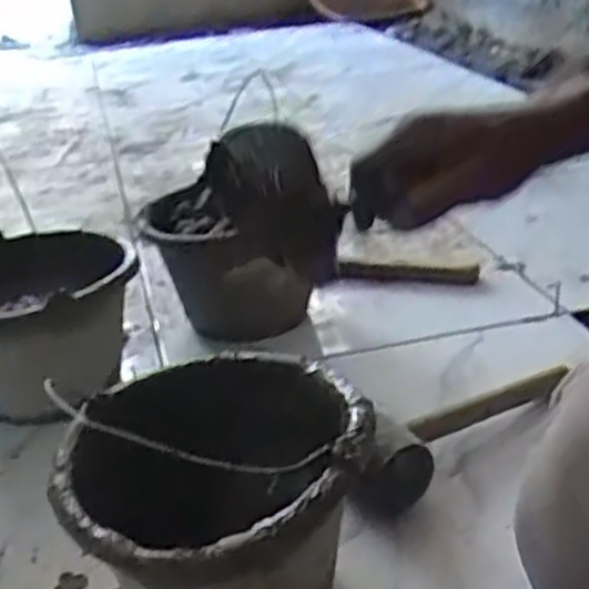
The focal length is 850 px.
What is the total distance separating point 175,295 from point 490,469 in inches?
21.77

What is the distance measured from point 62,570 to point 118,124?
5.259 feet

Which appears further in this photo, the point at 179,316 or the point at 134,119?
the point at 134,119

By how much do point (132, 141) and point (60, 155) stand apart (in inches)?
6.64

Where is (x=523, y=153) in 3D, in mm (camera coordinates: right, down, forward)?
(137, -84, 516)

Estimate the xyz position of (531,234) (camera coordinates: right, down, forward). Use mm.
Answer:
(339, -85, 1227)

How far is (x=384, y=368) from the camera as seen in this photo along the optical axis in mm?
998

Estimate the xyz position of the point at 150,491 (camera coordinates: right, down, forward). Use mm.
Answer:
(-110, 151, 644)

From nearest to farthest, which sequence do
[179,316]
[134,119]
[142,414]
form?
[142,414]
[179,316]
[134,119]

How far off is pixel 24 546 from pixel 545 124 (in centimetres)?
55.2

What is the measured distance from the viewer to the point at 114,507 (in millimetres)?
639

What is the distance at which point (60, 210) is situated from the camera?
1619 mm

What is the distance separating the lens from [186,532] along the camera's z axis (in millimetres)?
668

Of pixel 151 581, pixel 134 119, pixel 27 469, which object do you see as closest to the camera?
pixel 151 581

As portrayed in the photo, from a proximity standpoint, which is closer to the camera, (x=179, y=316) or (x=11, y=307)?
(x=11, y=307)

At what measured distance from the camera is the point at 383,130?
205.3cm

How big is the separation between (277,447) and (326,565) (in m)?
0.119

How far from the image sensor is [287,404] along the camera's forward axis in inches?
27.52

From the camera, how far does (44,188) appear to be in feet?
5.767

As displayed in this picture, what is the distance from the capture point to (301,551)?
22.15 inches

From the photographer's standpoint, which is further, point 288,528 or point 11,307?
point 11,307

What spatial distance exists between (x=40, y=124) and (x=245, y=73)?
0.799 metres

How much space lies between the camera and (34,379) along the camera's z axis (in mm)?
909
